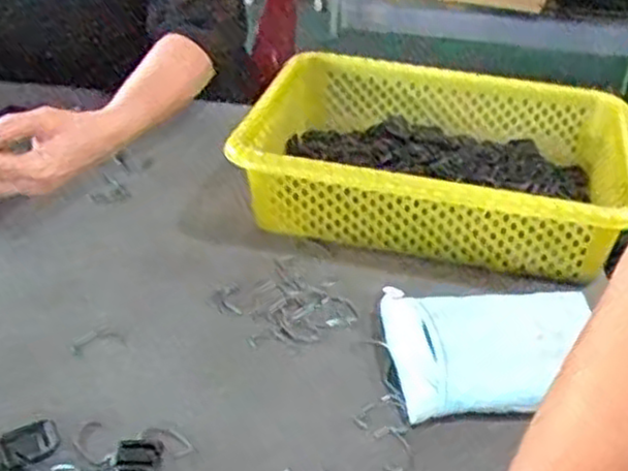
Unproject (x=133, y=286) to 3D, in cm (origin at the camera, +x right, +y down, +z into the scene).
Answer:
(-14.6, 4.1, 65.3)

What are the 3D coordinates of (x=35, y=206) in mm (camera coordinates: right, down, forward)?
(-245, -26, 714)

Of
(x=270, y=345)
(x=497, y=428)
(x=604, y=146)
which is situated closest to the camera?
(x=497, y=428)

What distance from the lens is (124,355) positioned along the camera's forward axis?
0.589 meters

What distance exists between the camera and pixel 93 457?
50.7 cm

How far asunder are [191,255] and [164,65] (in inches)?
8.51

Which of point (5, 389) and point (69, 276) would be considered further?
point (69, 276)

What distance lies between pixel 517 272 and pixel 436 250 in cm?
7.2

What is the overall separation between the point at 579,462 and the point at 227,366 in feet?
1.098

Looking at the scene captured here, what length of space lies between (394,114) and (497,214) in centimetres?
27.1

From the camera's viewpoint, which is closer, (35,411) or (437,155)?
(35,411)

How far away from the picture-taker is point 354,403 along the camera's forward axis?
554 millimetres

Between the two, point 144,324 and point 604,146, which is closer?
point 144,324

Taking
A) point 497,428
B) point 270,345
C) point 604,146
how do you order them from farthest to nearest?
point 604,146 → point 270,345 → point 497,428

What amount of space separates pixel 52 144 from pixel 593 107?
52.5 centimetres

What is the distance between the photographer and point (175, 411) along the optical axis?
0.540 m

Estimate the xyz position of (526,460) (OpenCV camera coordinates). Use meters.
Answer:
(0.082, 0.086, 0.304)

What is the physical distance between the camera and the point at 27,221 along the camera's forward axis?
2.344 ft

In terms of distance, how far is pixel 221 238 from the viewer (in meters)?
0.725

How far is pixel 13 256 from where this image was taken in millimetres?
681

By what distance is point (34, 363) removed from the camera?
582 mm

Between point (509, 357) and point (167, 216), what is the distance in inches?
13.27

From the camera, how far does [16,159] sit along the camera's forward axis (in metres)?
0.656
